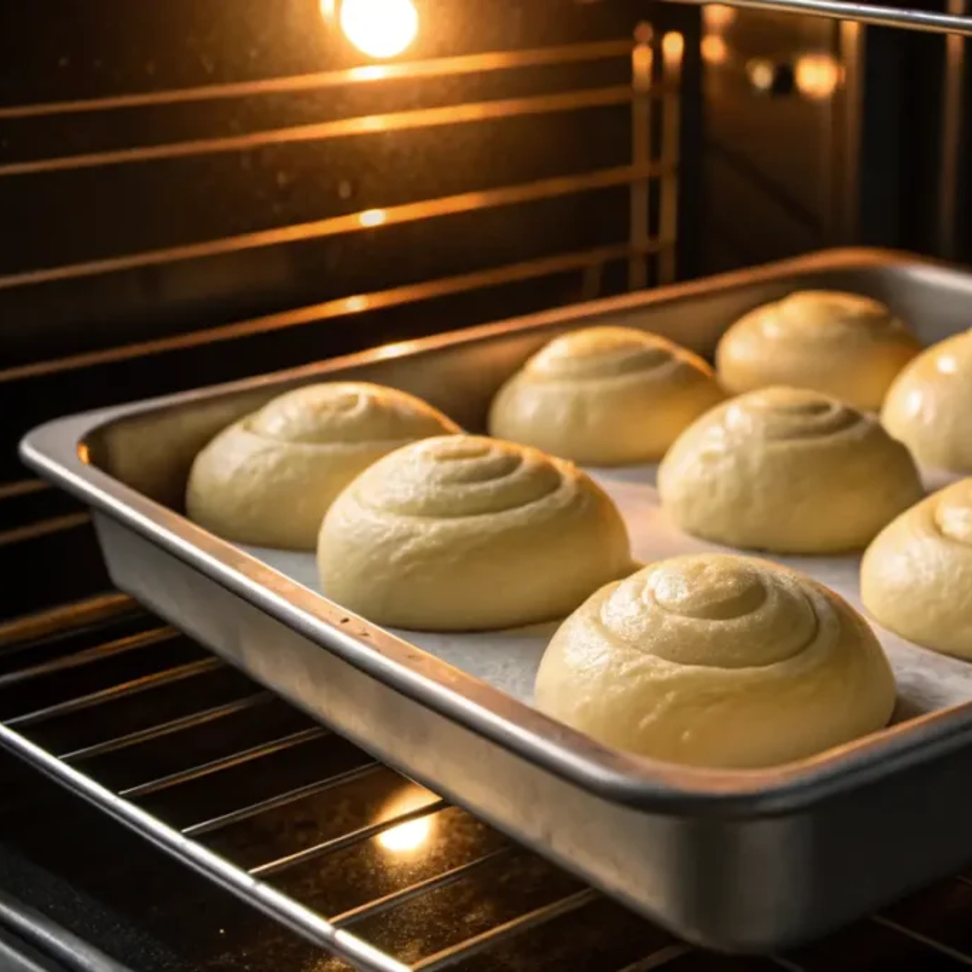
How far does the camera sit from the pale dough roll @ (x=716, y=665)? About 72.6 cm.
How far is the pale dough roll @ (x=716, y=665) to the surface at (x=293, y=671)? About 12.8 cm.
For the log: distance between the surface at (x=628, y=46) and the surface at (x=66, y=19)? About 24.2 cm.
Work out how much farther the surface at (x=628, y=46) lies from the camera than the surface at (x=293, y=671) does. About 28.3 cm.
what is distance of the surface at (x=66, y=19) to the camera About 89.5 cm.
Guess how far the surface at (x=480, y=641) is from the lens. About 82.4 cm.
